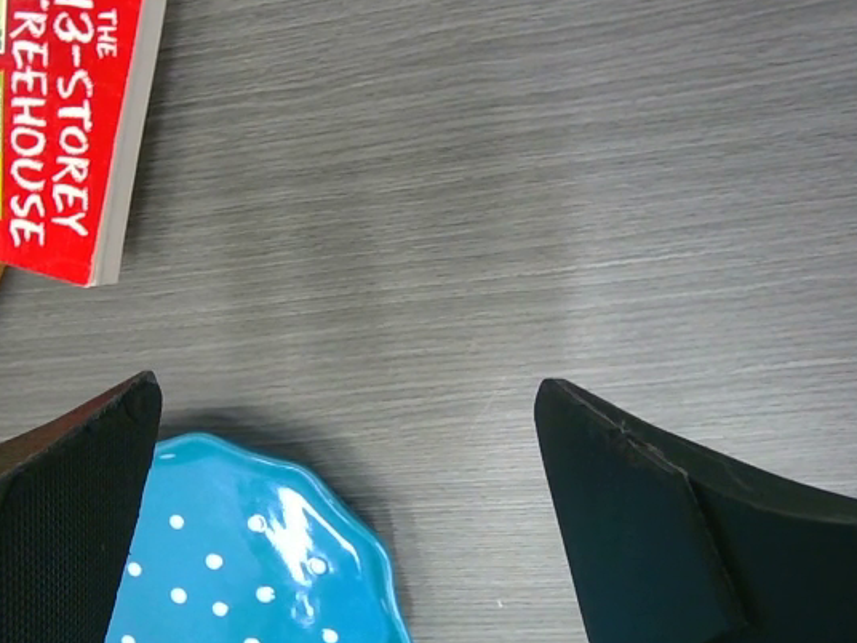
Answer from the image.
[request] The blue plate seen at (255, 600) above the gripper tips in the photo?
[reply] no
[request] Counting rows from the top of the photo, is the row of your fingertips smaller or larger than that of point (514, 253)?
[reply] larger
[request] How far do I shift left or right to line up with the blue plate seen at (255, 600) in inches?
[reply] left 2.1 inches
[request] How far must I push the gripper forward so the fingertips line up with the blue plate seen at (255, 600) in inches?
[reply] approximately 0.3 inches
